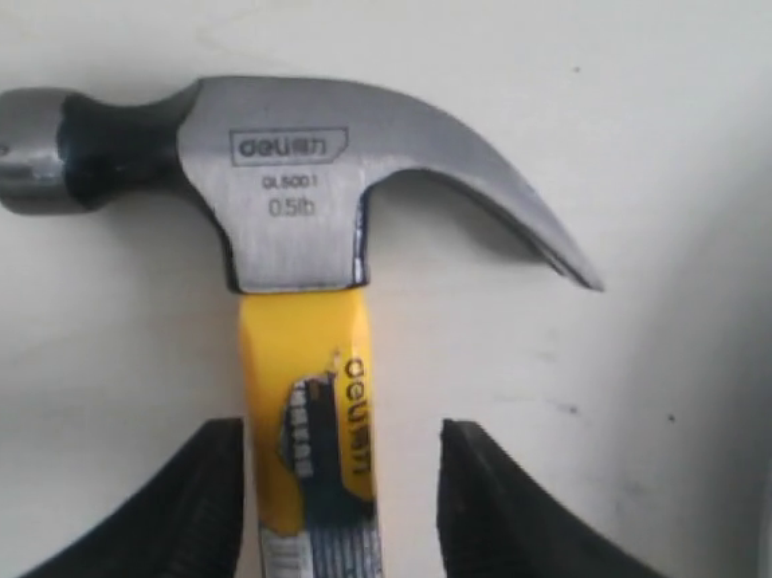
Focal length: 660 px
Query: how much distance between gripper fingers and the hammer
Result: About 5.6 cm straight-line.
